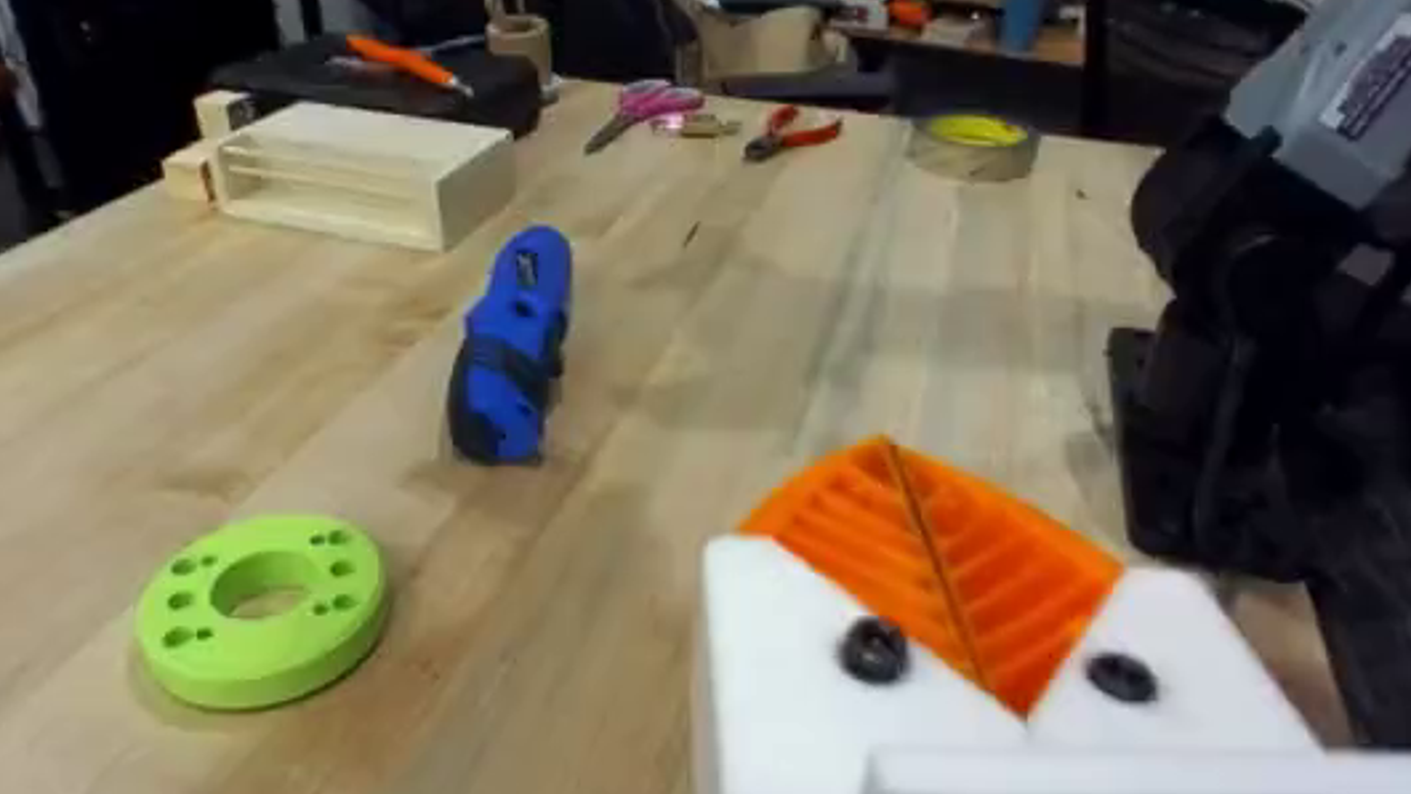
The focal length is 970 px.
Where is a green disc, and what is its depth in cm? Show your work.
Pixel: (230, 656)
Opposite edges: (137, 611), (384, 611)
Span in the image = 384 - 137 = 247 px
Physical span: about 8.8 cm
Distance = focal length * physical span / span in the image = 970 * 8.8 / 247 = 34.6 cm
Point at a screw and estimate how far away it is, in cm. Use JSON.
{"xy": [874, 646], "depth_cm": 11.3}
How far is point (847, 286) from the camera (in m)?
0.630
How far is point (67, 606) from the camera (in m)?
0.381
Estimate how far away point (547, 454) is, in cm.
47.1
